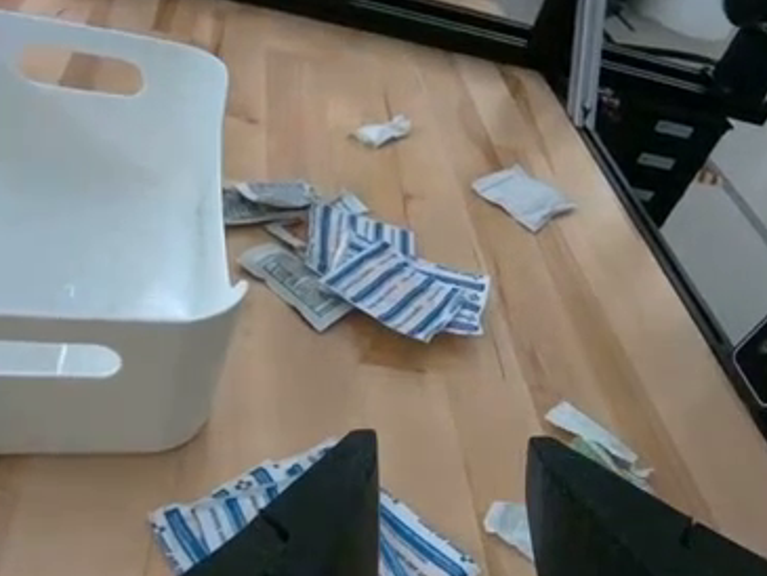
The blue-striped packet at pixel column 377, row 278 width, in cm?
approx. 6.4 cm
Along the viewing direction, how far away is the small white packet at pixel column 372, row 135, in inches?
approx. 19.2 in
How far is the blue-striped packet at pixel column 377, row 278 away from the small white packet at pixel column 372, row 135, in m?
approx. 0.169 m
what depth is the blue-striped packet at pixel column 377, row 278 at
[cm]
approx. 36.3 cm
